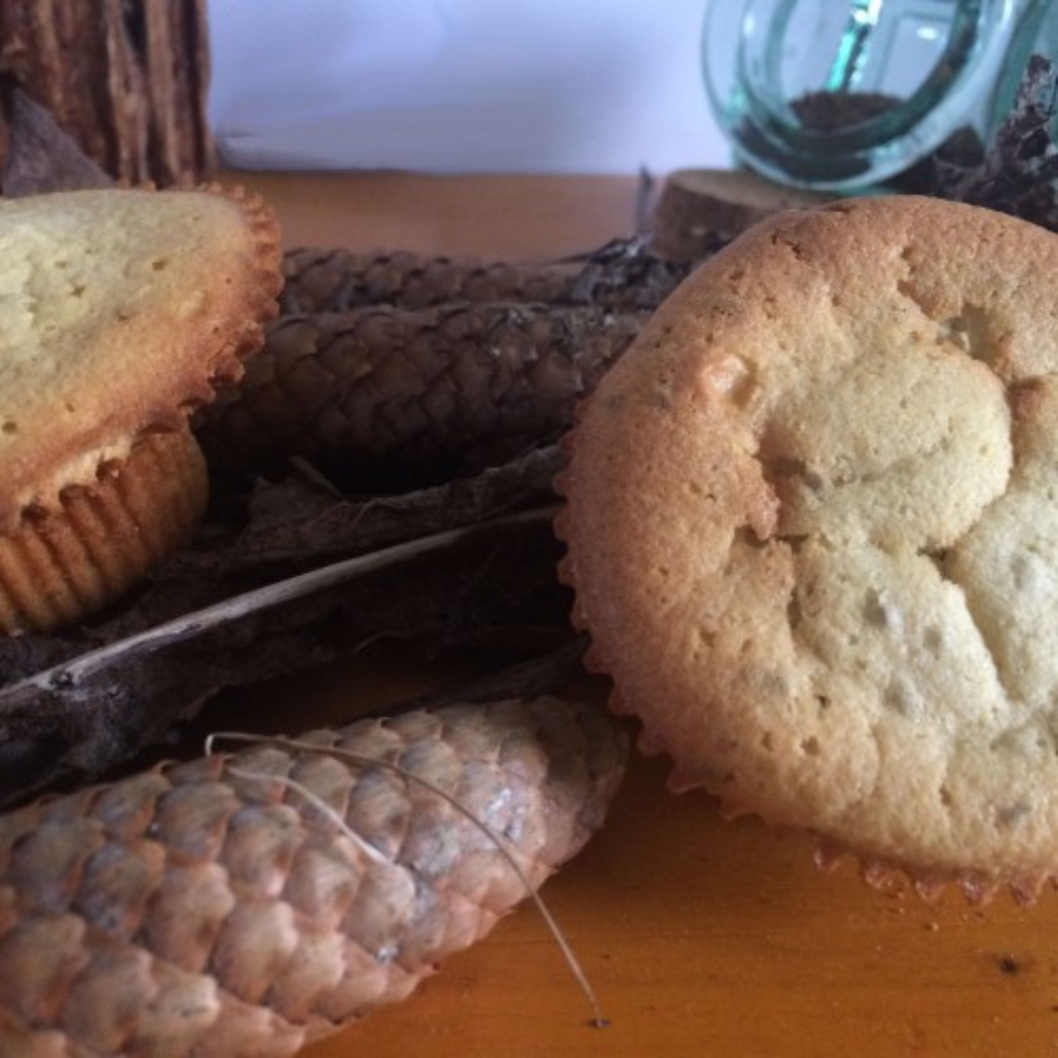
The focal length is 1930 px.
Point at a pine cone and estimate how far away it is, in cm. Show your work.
Location: (413, 390)
Edges: (197, 428), (633, 335)
Size in the image = √((633 − 197)² + (428 − 335)²) = 446 px
Actual size ≈ 7.5 cm
Distance from the camera = focal length × actual size / size in the image = 1930 × 7.5 / 446 = 32.5 cm
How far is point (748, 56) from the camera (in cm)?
46.0
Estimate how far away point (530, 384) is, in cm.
32.4
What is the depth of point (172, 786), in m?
0.263
